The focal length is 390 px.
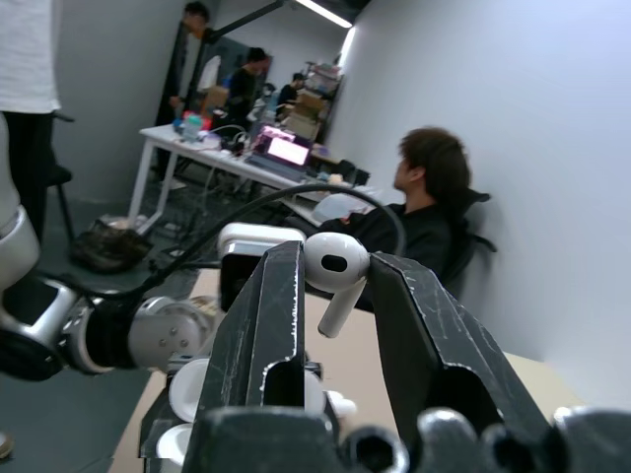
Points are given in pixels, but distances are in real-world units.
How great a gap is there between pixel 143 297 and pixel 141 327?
4.2 cm

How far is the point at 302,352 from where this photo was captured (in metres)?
0.06

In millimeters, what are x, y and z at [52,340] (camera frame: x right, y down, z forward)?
(-200, 82, 302)

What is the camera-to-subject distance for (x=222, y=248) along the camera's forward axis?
20.7 cm

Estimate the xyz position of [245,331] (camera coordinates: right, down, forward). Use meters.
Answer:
(-0.011, 0.016, 0.064)

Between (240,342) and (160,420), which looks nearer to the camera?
(240,342)

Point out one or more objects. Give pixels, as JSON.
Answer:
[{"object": "seated person", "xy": [425, 213]}]

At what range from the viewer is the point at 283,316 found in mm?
66

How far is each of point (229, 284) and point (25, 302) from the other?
0.20 m

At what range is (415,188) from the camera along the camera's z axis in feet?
4.11

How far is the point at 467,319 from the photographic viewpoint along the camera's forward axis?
68 mm

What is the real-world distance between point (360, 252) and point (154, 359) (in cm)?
25.5

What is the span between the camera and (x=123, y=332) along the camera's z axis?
309mm

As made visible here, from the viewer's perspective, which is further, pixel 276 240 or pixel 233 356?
pixel 276 240

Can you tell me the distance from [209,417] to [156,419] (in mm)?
132

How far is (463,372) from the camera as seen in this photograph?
2.38 inches

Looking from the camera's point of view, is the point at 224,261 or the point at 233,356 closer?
the point at 233,356

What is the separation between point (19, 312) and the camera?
0.950 feet
